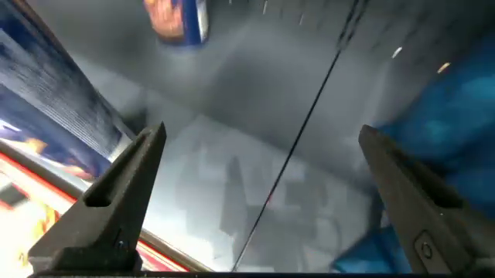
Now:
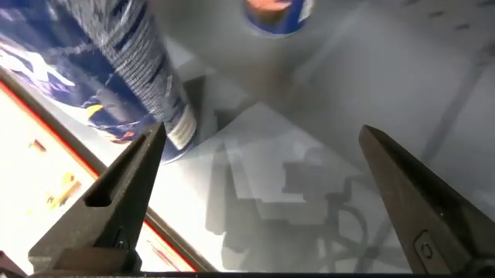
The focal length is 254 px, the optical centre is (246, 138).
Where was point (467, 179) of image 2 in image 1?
[349, 143]
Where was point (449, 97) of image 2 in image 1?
[332, 84]
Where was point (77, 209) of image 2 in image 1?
on the gripper
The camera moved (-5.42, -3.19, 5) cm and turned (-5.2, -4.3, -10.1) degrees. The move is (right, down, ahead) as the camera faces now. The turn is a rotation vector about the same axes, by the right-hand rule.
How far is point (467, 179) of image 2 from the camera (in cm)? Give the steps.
Match in image 1: (349, 143)
Lens distortion: small
With the camera's turn undone = (349, 143) rotated by (5.2, 4.3, 10.1) degrees = (371, 140)
Parallax in x = 371 − 467 = -96 px
Pixels from centre = 371 − 246 = 125 px
Depth = (focal length × move right − pixels from centre × move ahead) / parallax = (254 × (-5.42) − 125 × 5) / (-96) = (-1376.68 − 625) / (-96) = -2001.68 / (-96) = 20.9 cm
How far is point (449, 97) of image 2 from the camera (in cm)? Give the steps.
Match in image 1: (332, 84)
Lens distortion: small
With the camera's turn undone = (332, 84) rotated by (5.2, 4.3, 10.1) degrees = (367, 76)
Parallax in x = 367 − 449 = -82 px
Pixels from centre = 367 − 246 = 121 px
Depth = (focal length × move right − pixels from centre × move ahead) / parallax = (254 × (-5.42) − 121 × 5) / (-82) = (-1376.68 − 605) / (-82) = -1981.68 / (-82) = 24.2 cm
